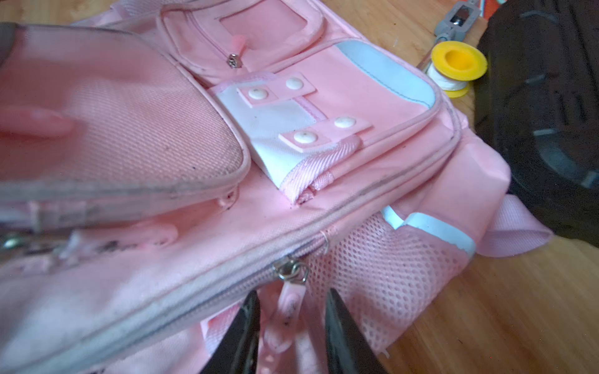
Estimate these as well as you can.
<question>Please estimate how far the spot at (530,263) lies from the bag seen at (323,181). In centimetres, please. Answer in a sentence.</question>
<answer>The spot at (530,263) and the bag seen at (323,181) sit about 19.6 cm from each other.</answer>
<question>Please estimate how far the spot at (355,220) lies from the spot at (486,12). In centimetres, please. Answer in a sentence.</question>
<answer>The spot at (355,220) and the spot at (486,12) sit about 41.8 cm from each other.</answer>
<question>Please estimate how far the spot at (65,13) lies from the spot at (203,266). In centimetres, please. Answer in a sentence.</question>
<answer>The spot at (65,13) and the spot at (203,266) sit about 46.6 cm from each other.</answer>
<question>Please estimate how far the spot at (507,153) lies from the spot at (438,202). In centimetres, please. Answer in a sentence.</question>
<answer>The spot at (507,153) and the spot at (438,202) sit about 9.1 cm from each other.</answer>
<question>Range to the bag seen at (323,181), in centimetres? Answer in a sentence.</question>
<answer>In camera coordinates, the bag seen at (323,181) has a depth of 10.8 cm.</answer>
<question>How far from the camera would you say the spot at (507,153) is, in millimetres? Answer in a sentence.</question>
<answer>The distance from the camera to the spot at (507,153) is 161 mm.</answer>
